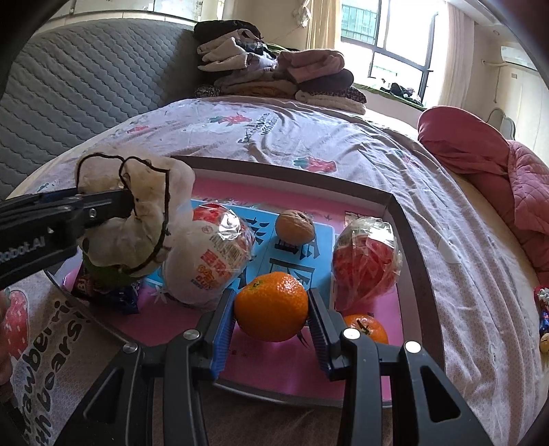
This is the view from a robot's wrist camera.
Order the tray located at (412,240) and the tangerine located at (271,310) by distance to the camera: which is closest?
[a] the tray
[b] the tangerine
Answer: b
Please identify which of the spot at pixel (184,374) and the walnut located at (295,228) is nearest the camera.
[a] the walnut located at (295,228)
[b] the spot at pixel (184,374)
Answer: b
What depth does the camera see the spot at pixel (128,320) at?
[a] 6 cm
[b] 12 cm
Answer: b
Who is nearer to the camera, the spot at pixel (180,273) or the spot at pixel (293,234)?
[a] the spot at pixel (180,273)
[b] the spot at pixel (293,234)
Answer: a
For this image, is the camera closer to the spot at pixel (418,149) or not, when compared with the spot at pixel (146,172)?
[a] No
[b] Yes
Answer: a
Can you estimate how far the tangerine located at (271,310) is from the walnut located at (295,228)?
[a] 21 cm
[b] 14 cm
[c] 9 cm
[d] 6 cm
Answer: c
What's the camera's distance to the spot at pixel (366,289)?
[a] 12 cm
[b] 5 cm
Answer: a
